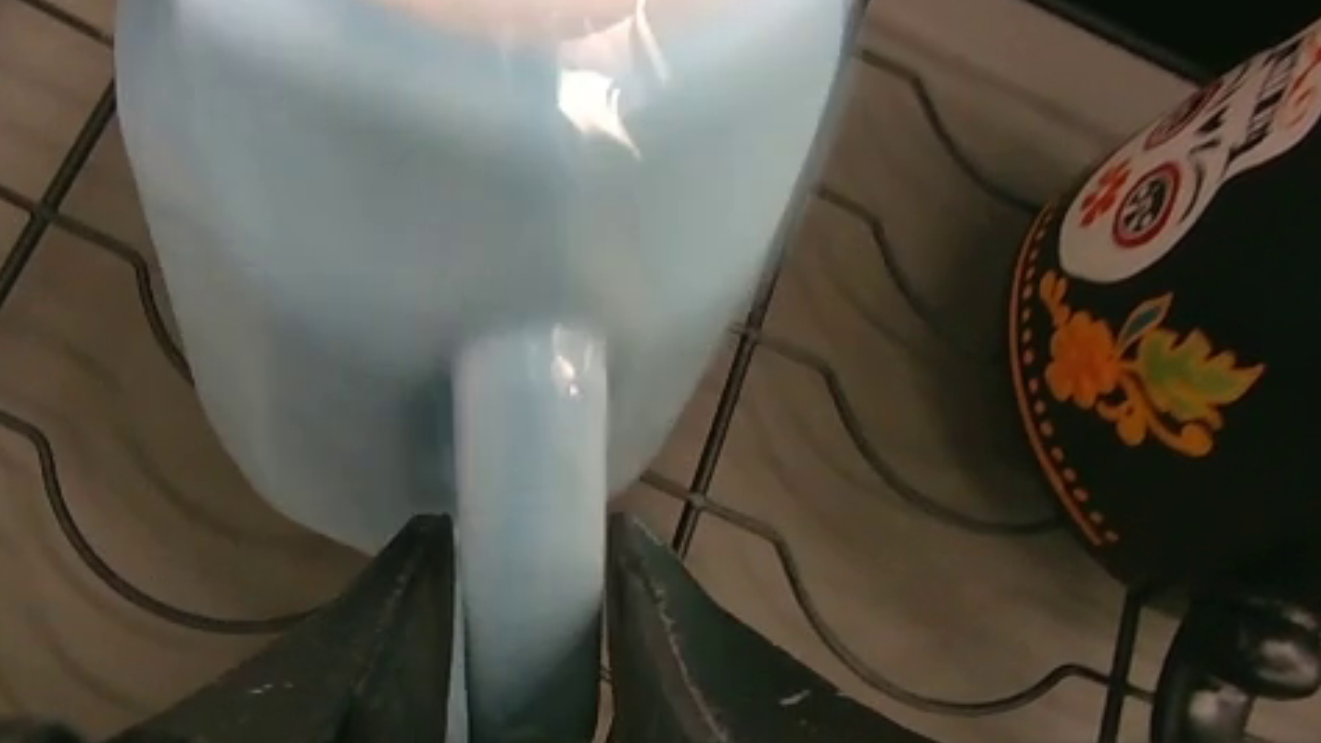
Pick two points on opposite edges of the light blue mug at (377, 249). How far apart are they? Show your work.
Real span ≈ 7.6 cm
Endpoints: (157, 249), (771, 249)
Apparent span = 771 - 157 = 614 px
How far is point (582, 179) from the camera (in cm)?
11.1
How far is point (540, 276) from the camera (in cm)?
11.8
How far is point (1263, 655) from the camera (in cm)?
18.5
